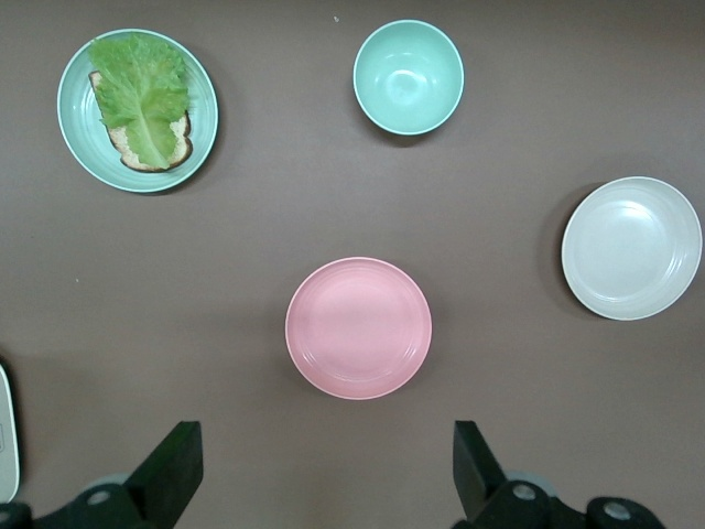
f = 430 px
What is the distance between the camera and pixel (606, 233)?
Pixel (606, 233) sits about 58.7 centimetres away.
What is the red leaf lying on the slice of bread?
The leaf on the bread is green, not red, and it looks like lettuce.
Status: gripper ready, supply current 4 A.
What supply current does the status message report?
The status message reports a supply current of 4 A.
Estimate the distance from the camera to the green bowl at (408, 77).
The camera is 55.0 centimetres from the green bowl at (408, 77).
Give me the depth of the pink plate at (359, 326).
Approximately 59.8 centimetres.
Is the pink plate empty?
Yes, the pink plate is empty.
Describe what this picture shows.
A gray-brown surface seen from above holds a mint green bowl, a pink plate, a white plate, and a mint green plate with bread and lettuce, with black gripper fingers at the bottom edge.
